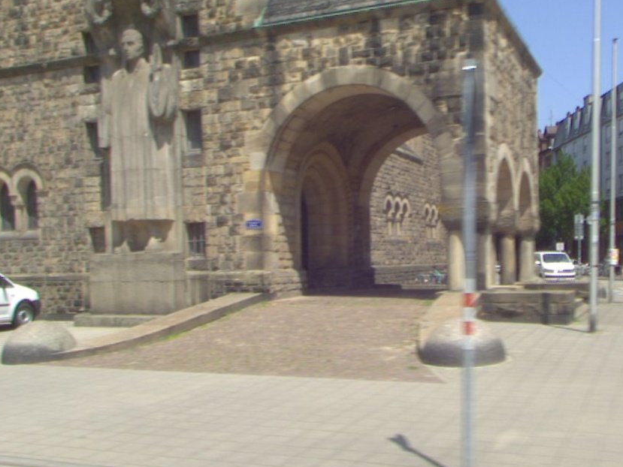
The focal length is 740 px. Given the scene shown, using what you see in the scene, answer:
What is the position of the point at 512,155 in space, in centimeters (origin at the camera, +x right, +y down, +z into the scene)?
(499, -186, 1815)

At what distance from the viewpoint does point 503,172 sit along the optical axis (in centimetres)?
1815

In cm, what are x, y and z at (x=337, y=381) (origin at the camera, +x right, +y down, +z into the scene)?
(35, 189, 964)

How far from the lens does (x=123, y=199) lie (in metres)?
19.2

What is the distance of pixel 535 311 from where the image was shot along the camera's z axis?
1483 centimetres

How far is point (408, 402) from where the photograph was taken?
26.6 ft

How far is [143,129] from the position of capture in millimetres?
18916

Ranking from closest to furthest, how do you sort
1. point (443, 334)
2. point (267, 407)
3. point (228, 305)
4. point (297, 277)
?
point (267, 407) → point (443, 334) → point (228, 305) → point (297, 277)

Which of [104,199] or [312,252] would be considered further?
[312,252]

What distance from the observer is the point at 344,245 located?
2236 centimetres

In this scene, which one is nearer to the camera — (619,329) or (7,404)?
(7,404)

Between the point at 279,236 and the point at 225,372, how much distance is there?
813 centimetres

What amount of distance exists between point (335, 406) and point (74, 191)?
14398 mm

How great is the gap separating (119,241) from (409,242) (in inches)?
636

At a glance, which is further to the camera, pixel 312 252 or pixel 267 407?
pixel 312 252

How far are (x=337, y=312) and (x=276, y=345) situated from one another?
9.81 feet

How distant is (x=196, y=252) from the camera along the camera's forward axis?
1898cm

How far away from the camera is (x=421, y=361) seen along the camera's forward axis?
1097 cm

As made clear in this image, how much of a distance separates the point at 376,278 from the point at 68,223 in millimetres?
12467

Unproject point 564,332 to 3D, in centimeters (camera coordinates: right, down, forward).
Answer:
(469, 178, 1338)

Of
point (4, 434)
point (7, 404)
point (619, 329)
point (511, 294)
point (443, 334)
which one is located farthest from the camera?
point (511, 294)

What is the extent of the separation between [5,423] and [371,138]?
1608 centimetres

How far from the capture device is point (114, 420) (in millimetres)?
7762
